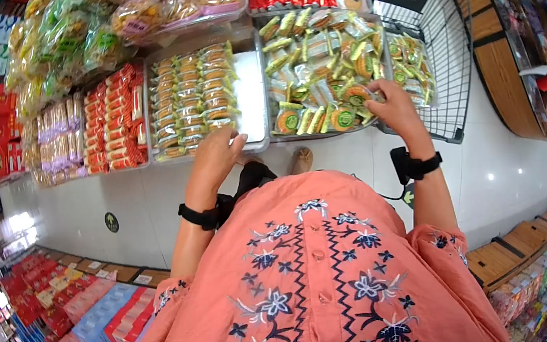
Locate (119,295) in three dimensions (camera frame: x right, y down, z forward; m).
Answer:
(-1.093, 0.845, 1.077)

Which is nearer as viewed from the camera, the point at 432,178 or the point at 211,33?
the point at 432,178

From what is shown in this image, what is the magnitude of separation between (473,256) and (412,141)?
6.223ft

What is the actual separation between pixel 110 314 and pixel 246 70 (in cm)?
154.2

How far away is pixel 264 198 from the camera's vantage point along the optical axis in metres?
0.323

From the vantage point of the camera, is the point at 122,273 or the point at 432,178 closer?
the point at 432,178

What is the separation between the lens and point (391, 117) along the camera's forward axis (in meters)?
0.334

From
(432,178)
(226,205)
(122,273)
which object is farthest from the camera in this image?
(122,273)

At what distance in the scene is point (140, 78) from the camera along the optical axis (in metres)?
0.456

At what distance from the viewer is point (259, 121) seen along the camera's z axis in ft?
1.741

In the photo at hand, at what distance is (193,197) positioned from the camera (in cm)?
35.4

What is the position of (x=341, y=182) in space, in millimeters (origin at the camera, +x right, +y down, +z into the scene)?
(111, 17, 349)

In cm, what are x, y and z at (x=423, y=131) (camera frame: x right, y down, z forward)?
(25.3, -7.1, 30.7)

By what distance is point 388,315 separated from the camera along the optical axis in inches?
4.78

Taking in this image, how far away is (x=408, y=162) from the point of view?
1.127 ft

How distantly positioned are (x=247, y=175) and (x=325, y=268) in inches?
47.63

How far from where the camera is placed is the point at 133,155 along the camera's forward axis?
1.598 ft

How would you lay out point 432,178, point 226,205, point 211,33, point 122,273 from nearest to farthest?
point 432,178 < point 226,205 < point 211,33 < point 122,273

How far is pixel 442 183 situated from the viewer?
296 mm

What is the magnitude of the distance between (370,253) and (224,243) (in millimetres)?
167

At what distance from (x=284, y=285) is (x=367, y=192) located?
0.247 m

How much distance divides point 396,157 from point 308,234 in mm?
260
